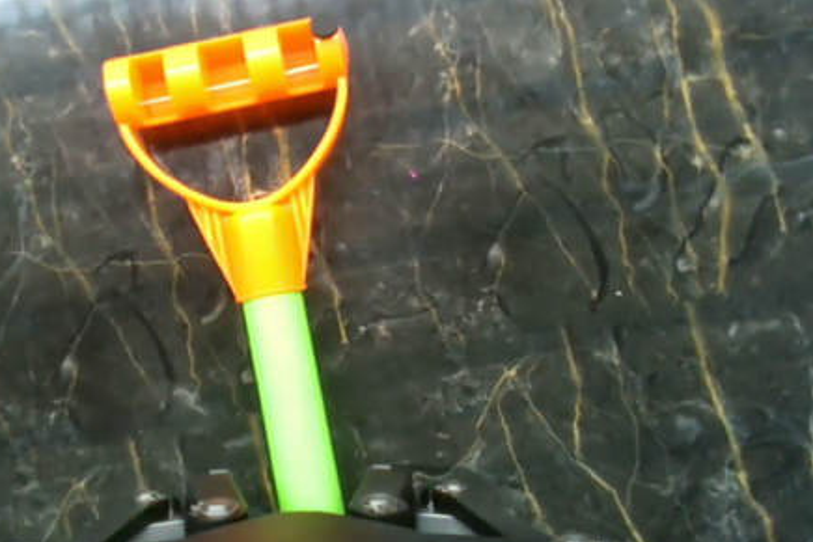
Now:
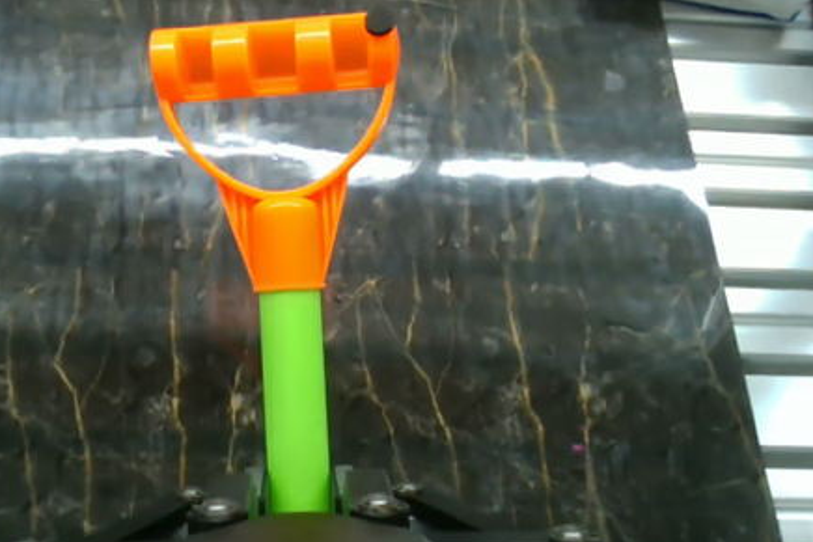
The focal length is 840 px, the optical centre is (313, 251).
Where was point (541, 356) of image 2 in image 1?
[756, 425]
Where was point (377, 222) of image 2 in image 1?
[501, 284]
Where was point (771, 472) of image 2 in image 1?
out of view
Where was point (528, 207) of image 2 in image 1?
[708, 213]
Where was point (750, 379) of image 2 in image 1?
out of view
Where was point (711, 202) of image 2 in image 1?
out of view
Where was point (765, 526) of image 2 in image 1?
out of view
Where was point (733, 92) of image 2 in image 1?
out of view
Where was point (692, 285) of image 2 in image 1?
out of view
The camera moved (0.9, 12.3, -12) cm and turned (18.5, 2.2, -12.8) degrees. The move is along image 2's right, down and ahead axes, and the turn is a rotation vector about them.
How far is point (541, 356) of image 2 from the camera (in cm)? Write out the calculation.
In image 1: (756, 425)
Lens distortion: small
Without the rotation = (756, 425) rotated by (-18.5, -2.2, 12.8) degrees = (691, 841)
Shift in y = 841 - 356 = 485 px
Pixels from centre = 841 - 251 = 590 px
Depth = (focal length * move down - pixels from centre * move ahead) / shift = (840 * 12.3 - 590 * (-12)) / 485 = (10332 - (-7080)) / 485 = 17412 / 485 = 35.9 cm
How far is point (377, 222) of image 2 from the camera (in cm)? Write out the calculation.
In image 1: (501, 284)
Lens distortion: small
Without the rotation = (501, 284) rotated by (-18.5, -2.2, 12.8) degrees = (436, 607)
Shift in y = 607 - 222 = 385 px
Pixels from centre = 607 - 251 = 356 px
Depth = (focal length * move down - pixels from centre * move ahead) / shift = (840 * 12.3 - 356 * (-12)) / 385 = (10332 - (-4272)) / 385 = 14604 / 385 = 37.9 cm
